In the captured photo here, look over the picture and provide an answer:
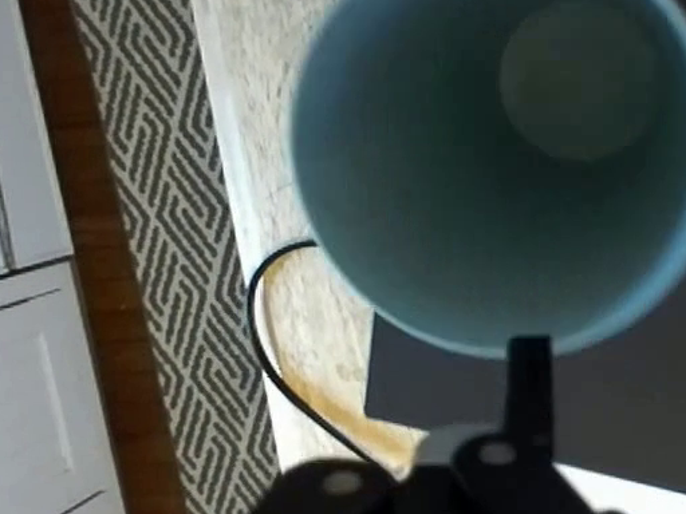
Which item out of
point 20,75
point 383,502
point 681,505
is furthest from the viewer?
point 20,75

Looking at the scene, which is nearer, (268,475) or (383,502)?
(383,502)

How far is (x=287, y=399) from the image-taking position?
642mm

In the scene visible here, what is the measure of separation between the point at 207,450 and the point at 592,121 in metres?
1.526

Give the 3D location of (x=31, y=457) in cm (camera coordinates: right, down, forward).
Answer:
(-48.1, 31.9, 169.5)

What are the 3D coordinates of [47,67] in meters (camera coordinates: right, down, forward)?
(-0.457, -0.302, 1.705)

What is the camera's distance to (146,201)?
5.544ft

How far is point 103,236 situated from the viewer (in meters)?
1.740

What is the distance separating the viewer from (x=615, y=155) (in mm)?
310

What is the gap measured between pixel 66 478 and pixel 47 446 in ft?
0.236

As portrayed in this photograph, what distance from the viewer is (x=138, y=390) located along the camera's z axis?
5.874ft

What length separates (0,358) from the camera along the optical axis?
5.389 feet

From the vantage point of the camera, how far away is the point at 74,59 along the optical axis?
5.522 ft

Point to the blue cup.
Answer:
(472, 197)

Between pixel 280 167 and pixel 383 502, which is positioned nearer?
pixel 383 502

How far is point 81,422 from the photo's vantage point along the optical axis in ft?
5.878

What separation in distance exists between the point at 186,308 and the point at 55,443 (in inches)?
12.04

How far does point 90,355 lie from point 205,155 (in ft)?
1.423
